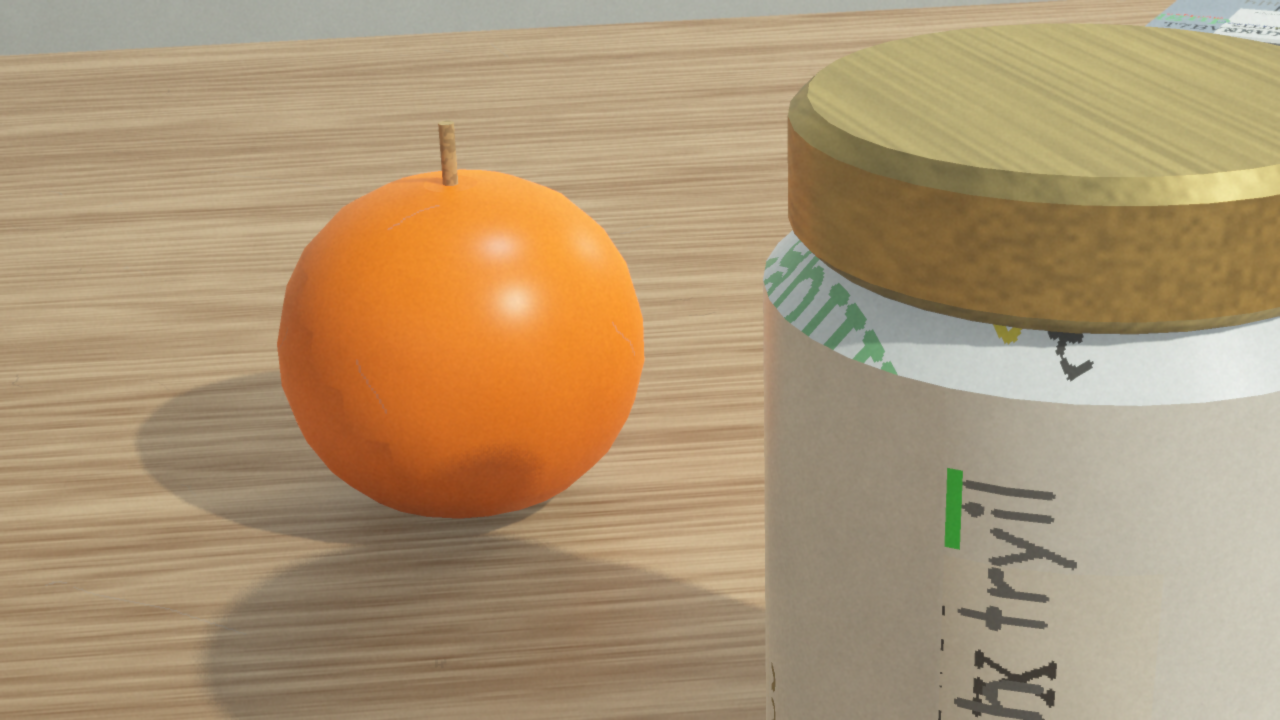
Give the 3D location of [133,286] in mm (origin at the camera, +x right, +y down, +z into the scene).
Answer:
(-113, -16, 427)

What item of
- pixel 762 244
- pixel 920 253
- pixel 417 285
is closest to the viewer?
pixel 920 253

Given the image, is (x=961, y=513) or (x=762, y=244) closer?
(x=961, y=513)

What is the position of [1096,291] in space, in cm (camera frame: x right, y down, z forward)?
(4.1, -0.6, 17.1)

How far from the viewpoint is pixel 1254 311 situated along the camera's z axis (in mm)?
173

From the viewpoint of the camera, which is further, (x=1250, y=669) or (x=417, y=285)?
(x=417, y=285)

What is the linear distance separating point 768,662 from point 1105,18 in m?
0.454

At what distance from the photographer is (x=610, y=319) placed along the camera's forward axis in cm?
30.2

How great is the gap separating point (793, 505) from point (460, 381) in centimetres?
10.1

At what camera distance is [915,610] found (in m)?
0.188

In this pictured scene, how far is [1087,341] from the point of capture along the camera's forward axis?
0.573 ft

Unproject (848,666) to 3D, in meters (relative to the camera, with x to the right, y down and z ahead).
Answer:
(0.022, 0.032, 0.197)

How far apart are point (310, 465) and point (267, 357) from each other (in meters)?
0.053

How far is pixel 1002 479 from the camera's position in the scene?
0.178 m

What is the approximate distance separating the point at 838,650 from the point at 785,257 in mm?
42

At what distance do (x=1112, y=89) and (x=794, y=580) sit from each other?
0.061 meters

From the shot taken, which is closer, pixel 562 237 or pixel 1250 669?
pixel 1250 669

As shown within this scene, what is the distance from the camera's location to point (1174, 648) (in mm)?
182

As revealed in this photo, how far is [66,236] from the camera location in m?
0.460

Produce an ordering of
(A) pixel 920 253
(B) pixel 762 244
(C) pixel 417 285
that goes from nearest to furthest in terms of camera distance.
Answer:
(A) pixel 920 253, (C) pixel 417 285, (B) pixel 762 244

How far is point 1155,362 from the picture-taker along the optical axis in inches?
6.82

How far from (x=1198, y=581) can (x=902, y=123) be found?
0.052 metres

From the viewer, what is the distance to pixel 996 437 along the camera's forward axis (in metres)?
0.176
